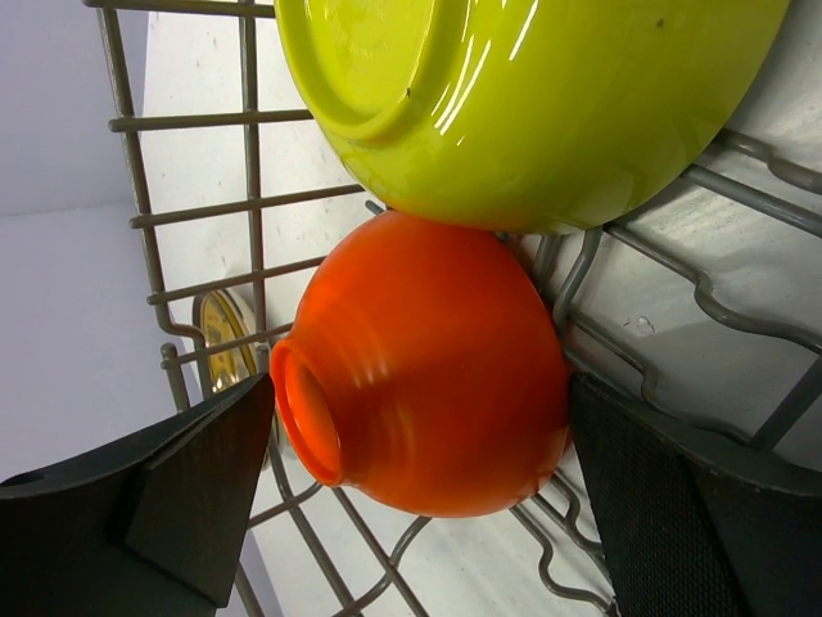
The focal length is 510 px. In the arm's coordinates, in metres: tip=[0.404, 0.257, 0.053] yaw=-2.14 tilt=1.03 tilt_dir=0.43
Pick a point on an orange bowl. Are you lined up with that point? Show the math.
Orange bowl: at (420, 375)
Where the gripper would land, going straight down: (416, 377)
Error right in the image: about 0.013 m
Error up in the image: about 0.008 m
Image right, in the arm's axes = (cos(yaw), sin(yaw)) = (cos(-2.14), sin(-2.14)) = (-0.539, -0.842)
Image up, in the arm's axes = (-sin(yaw), cos(yaw)) = (0.842, -0.539)
Move = error right * image right + error up * image up = 0.013 * (-0.539, -0.842) + 0.008 * (0.842, -0.539) = (0.000, -0.015) m
Target = tip + move = (0.404, 0.257) + (0.000, -0.015) = (0.404, 0.242) m
Length of the move = sqrt(0.000^2 + (-0.015)^2) = 0.015 m
Lined up (within 0.02 m)? 0.015 < 0.02, so yes
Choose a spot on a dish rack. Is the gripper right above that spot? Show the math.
Dish rack: at (572, 321)
Where the gripper would land, going straight down: (416, 377)
Error right in the image: about 0.023 m
Error up in the image: about 0.016 m
Image right, in the arm's axes = (cos(yaw), sin(yaw)) = (cos(-2.14), sin(-2.14)) = (-0.539, -0.842)
Image up, in the arm's axes = (-sin(yaw), cos(yaw)) = (0.842, -0.539)
Move = error right * image right + error up * image up = 0.023 * (-0.539, -0.842) + 0.016 * (0.842, -0.539) = (0.001, -0.028) m
Target = tip + move = (0.404, 0.257) + (0.001, -0.028) = (0.405, 0.229) m
Length of the move = sqrt(0.001^2 + (-0.028)^2) = 0.028 m
Lined up (within 0.02 m)? 0.028 >= 0.02, so no
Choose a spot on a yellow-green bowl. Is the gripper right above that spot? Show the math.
Yellow-green bowl: at (489, 115)
Where the gripper would land, going straight down: (416, 377)
Error right in the image: about 0.041 m
Error up in the image: about 0.073 m
Image right, in the arm's axes = (cos(yaw), sin(yaw)) = (cos(-2.14), sin(-2.14)) = (-0.539, -0.842)
Image up, in the arm's axes = (-sin(yaw), cos(yaw)) = (0.842, -0.539)
Move = error right * image right + error up * image up = 0.041 * (-0.539, -0.842) + 0.073 * (0.842, -0.539) = (0.039, -0.074) m
Target = tip + move = (0.404, 0.257) + (0.039, -0.074) = (0.443, 0.183) m
Length of the move = sqrt(0.039^2 + (-0.074)^2) = 0.084 m
Lined up (within 0.02 m)? 0.084 >= 0.02, so no
